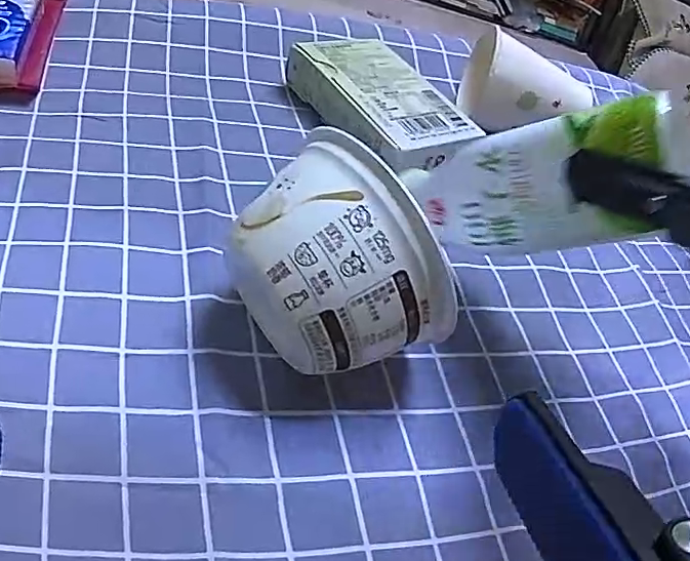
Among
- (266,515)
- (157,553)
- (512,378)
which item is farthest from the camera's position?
(512,378)

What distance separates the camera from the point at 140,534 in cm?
18.1

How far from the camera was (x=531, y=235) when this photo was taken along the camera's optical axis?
234 mm

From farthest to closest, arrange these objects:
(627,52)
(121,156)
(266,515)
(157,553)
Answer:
(627,52), (121,156), (266,515), (157,553)

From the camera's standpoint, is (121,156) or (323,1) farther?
(323,1)

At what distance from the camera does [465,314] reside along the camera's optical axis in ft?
0.966

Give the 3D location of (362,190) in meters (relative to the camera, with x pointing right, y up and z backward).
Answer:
(0.006, 0.030, -0.210)

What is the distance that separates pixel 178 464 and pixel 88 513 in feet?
0.118

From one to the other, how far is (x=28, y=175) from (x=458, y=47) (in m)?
0.350

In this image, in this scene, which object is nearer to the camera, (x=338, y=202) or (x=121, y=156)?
(x=338, y=202)

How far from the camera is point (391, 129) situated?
13.31 inches

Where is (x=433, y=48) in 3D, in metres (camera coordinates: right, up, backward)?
(0.073, 0.179, -0.470)

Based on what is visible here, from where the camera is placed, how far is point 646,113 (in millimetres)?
198

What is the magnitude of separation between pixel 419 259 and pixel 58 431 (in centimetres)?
13.5

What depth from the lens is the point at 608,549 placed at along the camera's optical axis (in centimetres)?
7.7

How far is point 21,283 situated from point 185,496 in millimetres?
113

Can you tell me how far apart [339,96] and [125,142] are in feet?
0.411

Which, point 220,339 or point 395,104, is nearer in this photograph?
point 220,339

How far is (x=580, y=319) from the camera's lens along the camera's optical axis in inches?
12.49

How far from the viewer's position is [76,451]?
0.194 meters

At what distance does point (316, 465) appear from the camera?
219 millimetres

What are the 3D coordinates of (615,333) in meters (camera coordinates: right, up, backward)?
(0.146, -0.030, -0.317)

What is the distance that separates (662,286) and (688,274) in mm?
38
